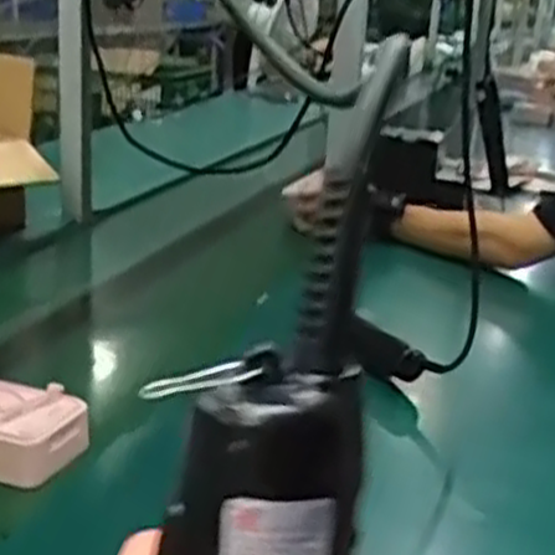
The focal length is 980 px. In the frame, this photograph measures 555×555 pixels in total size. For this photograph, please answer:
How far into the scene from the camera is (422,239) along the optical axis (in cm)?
150.5

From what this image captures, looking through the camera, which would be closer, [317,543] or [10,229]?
[317,543]

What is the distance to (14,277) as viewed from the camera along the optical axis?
4.661 ft

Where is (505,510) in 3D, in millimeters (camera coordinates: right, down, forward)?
(185, 189, 785)

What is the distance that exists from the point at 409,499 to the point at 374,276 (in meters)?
0.627

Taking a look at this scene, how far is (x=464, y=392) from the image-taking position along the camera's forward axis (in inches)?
40.27

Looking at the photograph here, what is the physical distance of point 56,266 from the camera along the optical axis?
1508 mm

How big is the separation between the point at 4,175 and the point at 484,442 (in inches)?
31.74

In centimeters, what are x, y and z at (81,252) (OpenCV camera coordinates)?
(-31.7, -3.9, 158.0)

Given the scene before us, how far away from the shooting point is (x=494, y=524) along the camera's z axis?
0.759 metres

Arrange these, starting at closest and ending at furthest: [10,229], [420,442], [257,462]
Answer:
[257,462]
[420,442]
[10,229]

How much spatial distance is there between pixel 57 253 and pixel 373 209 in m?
0.506

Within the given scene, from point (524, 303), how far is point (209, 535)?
4.004 ft

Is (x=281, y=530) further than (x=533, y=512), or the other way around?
(x=533, y=512)

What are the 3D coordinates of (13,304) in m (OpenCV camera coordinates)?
(-0.384, 0.040, 1.412)

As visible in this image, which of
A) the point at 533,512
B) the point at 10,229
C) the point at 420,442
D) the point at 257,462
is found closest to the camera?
the point at 257,462

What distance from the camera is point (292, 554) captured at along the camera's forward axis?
0.189m

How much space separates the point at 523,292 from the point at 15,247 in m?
0.742

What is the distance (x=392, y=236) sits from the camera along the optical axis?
5.089 feet

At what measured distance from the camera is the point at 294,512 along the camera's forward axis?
18.8 centimetres

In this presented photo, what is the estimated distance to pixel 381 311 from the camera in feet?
4.814

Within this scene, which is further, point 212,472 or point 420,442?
point 420,442

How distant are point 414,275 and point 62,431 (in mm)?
754
